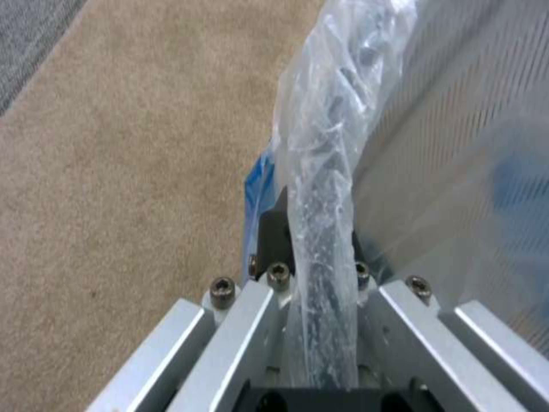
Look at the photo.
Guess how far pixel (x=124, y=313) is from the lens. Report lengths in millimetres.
As far as I can tell, pixel (x=124, y=313) is 300 millimetres from the camera.
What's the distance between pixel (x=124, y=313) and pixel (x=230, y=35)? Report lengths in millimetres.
Measured point to point, pixel (x=124, y=313) and pixel (x=230, y=35) are 338 millimetres apart.
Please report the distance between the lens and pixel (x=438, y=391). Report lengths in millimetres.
The range from the camera to pixel (x=438, y=391) is 66 millimetres.
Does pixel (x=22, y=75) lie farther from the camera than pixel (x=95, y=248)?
yes
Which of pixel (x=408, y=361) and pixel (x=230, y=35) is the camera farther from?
Between pixel (x=408, y=361) and pixel (x=230, y=35), the one lying at greater depth is pixel (x=230, y=35).
